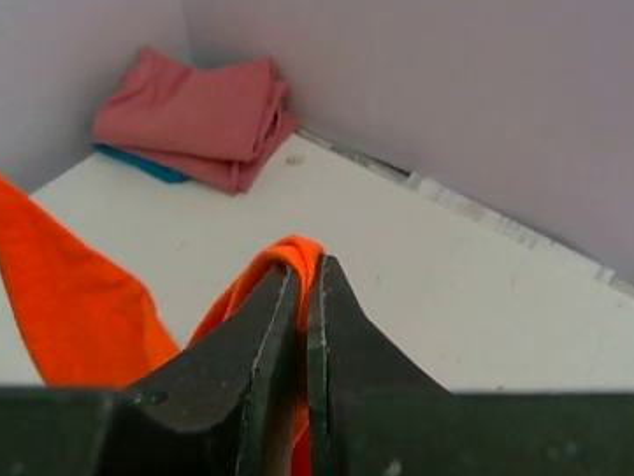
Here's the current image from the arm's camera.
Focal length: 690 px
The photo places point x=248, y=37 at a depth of 109.9 centimetres.
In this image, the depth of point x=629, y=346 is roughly 82.0 centimetres.
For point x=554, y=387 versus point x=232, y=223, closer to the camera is point x=554, y=387.
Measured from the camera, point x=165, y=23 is 113.6 centimetres away.
